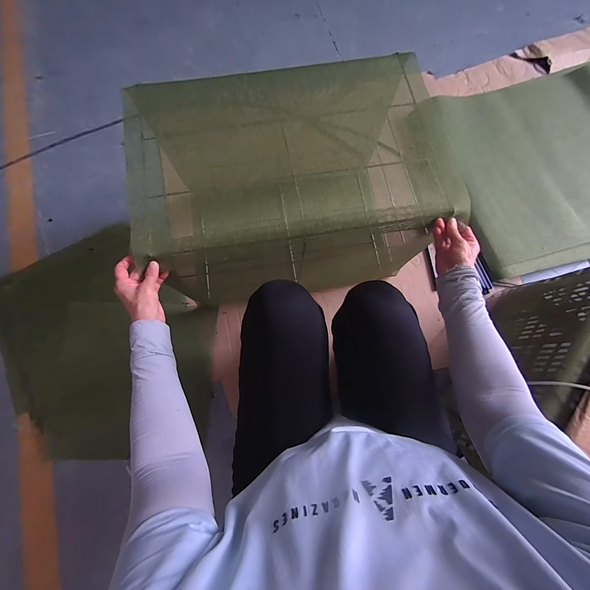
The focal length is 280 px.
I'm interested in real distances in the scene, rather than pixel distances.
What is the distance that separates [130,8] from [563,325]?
1980 mm

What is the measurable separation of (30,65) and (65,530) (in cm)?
164.0

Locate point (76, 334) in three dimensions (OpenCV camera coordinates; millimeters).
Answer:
(-644, 116, 813)

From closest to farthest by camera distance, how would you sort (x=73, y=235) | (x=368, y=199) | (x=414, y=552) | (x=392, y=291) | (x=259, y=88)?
(x=414, y=552) → (x=392, y=291) → (x=368, y=199) → (x=259, y=88) → (x=73, y=235)

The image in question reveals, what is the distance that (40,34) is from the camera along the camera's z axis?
113.5 centimetres

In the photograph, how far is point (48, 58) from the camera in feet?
3.62

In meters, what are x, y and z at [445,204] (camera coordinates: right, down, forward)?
(0.280, -0.169, 0.515)

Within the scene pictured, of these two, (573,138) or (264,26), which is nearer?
(573,138)

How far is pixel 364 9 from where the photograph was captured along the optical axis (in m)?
1.16

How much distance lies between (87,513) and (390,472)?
86.8 cm

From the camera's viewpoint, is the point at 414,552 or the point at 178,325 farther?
the point at 178,325

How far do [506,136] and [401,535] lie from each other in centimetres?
126.2

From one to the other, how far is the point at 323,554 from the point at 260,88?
732mm

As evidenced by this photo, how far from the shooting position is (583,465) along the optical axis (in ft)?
0.81

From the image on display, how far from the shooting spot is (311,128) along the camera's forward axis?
55.3cm

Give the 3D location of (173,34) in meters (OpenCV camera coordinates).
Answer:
(-0.514, -1.099, 1.166)

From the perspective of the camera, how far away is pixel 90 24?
114.2 centimetres

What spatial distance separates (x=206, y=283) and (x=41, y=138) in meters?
0.86

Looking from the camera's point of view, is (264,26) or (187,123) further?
(264,26)

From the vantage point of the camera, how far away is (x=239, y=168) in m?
0.52

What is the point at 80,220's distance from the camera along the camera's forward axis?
0.96 m

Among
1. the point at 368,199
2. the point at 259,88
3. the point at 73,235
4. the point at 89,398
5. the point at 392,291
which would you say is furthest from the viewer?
the point at 73,235

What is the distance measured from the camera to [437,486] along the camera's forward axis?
0.27 meters
